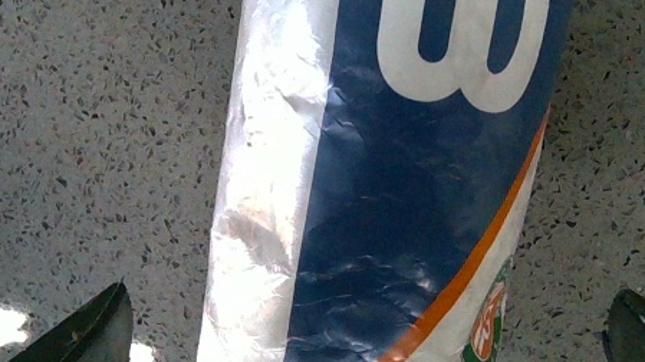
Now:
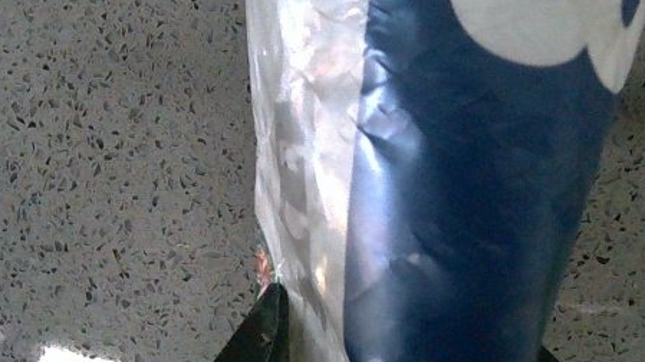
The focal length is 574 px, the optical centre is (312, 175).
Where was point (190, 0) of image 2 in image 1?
[226, 11]
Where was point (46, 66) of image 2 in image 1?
[106, 67]
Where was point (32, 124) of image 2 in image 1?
[95, 115]
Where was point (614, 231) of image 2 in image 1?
[580, 200]
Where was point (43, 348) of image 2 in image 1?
hidden
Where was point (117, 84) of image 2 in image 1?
[166, 81]
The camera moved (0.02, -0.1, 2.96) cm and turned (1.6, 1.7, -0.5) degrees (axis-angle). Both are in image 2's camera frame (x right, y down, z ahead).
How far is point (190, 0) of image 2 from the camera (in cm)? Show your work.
Match in image 1: (226, 11)
Lens distortion: small
Corrected for the turn = (226, 11) rotated by (-1.6, -1.7, 0.5) degrees = (211, 27)
Disparity in y = 27 - 0 = 27 px
Pixels from centre = 27 - 175 = -148 px
Depth = (focal length * move down - pixels from centre * move ahead) / disparity = (574 * (-0.1) - (-148) * 2.96) / 27 = (-57.4 - (-438.08)) / 27 = 380.68 / 27 = 14.1 cm
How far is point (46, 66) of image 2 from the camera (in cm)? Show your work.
Match in image 1: (106, 67)
Lens distortion: small
Corrected for the turn = (106, 67) rotated by (-1.6, -1.7, 0.5) degrees = (89, 81)
Disparity in x = 89 - 46 = 43 px
Pixels from centre = 89 - 312 = -223 px
Depth = (focal length * move right - pixels from centre * move ahead) / disparity = (574 * 0.02 - (-223) * 2.96) / 43 = (11.48 - (-660.08)) / 43 = 671.56 / 43 = 15.6 cm
